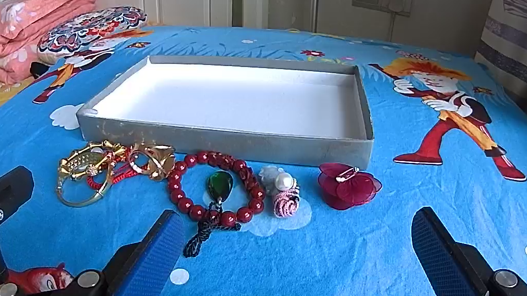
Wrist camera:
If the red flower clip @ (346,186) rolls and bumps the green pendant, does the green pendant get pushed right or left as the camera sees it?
left
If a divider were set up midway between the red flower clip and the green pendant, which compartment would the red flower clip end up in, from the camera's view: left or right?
right
